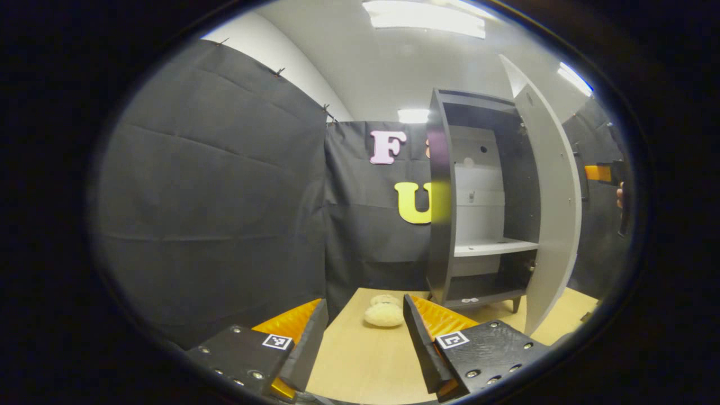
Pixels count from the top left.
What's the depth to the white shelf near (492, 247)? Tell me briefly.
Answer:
51.6cm.
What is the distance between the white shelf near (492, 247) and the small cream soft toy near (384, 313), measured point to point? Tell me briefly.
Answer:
Around 49.3cm.
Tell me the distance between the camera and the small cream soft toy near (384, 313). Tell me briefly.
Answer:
Maybe 57.1cm.
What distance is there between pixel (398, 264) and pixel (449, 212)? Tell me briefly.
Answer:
Around 78.5cm.
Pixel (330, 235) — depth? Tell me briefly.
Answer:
Pixel (330, 235) sits about 126.0cm away.
